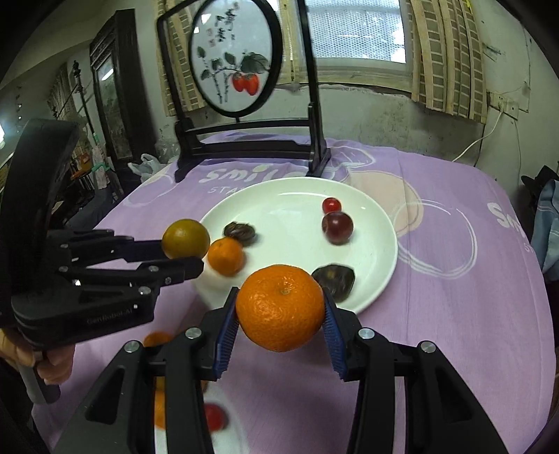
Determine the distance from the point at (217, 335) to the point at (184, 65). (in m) 1.289
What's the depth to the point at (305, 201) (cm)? 32.9
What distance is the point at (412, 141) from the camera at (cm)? 78.0
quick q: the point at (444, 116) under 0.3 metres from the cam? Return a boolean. False
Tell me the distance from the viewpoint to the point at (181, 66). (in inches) 30.8
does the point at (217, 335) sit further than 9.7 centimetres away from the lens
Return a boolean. False
